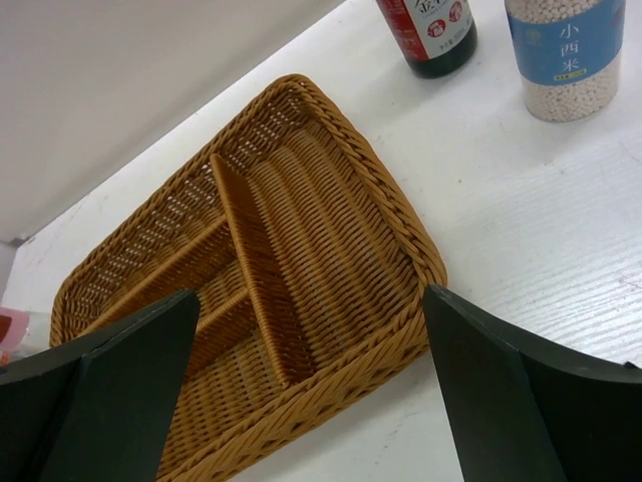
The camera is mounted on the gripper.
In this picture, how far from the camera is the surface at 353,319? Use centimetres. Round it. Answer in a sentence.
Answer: The camera is separated from the surface at 353,319 by 30 cm.
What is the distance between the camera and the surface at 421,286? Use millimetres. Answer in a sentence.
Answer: The estimated depth of the surface at 421,286 from the camera is 221 mm.
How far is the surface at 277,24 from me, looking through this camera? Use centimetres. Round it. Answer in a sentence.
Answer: The camera is separated from the surface at 277,24 by 53 cm.
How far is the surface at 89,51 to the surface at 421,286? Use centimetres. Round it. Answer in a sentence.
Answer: The distance separating the surface at 89,51 and the surface at 421,286 is roughly 55 cm.
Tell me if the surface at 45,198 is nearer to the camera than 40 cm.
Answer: No
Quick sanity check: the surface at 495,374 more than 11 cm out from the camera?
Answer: No
